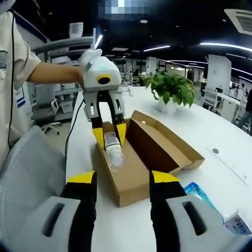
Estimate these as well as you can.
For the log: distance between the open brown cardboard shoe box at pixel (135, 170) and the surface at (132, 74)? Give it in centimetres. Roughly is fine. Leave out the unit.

651

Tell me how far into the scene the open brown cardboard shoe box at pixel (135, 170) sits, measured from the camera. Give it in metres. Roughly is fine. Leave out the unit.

0.32

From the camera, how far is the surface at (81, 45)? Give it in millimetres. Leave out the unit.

1974

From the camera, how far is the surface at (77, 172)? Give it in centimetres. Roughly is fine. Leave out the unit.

31

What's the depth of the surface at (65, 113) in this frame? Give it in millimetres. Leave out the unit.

2369

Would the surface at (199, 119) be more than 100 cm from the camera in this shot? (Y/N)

N

